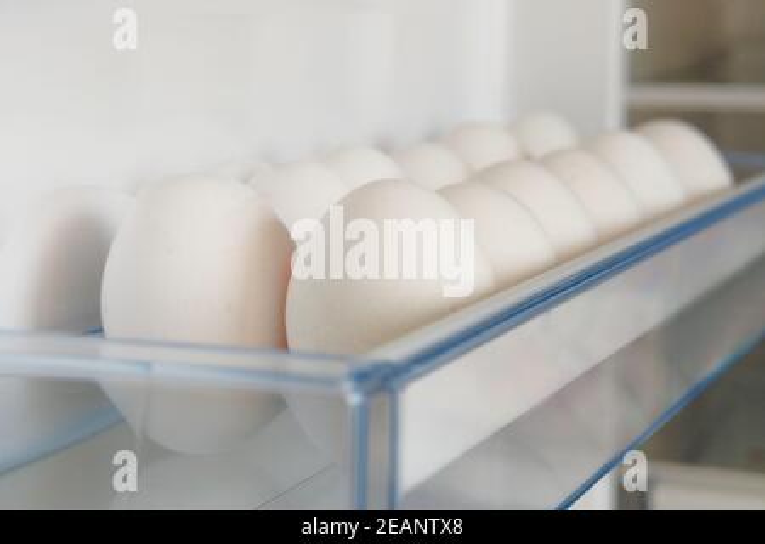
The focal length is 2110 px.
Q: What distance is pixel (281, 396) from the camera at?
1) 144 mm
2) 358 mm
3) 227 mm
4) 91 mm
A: 2)
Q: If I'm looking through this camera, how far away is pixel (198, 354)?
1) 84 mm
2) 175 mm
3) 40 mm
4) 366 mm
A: 4)
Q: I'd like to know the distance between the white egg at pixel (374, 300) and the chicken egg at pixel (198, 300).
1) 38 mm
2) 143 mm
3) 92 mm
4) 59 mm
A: 1)
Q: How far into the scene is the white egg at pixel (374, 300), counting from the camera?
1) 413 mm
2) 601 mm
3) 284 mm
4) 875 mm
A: 1)
